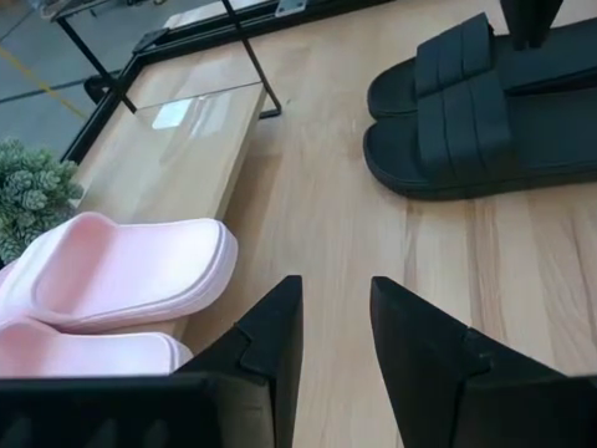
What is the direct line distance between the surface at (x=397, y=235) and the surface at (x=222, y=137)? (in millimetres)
217

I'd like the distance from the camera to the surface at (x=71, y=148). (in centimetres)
61.1

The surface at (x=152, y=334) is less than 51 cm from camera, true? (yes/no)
yes

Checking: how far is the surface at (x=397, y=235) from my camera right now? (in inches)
13.3

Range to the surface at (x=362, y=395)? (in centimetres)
27.0

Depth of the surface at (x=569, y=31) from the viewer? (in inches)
14.4

